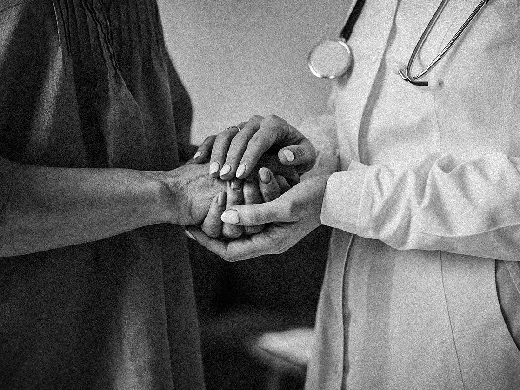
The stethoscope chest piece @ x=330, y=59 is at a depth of 70.4 cm.
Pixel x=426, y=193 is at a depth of 58.2 cm.
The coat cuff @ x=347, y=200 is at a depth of 61.2 cm.
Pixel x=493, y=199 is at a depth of 56.4 cm.
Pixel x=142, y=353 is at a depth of 58.6 cm.
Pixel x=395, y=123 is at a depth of 64.4 cm.
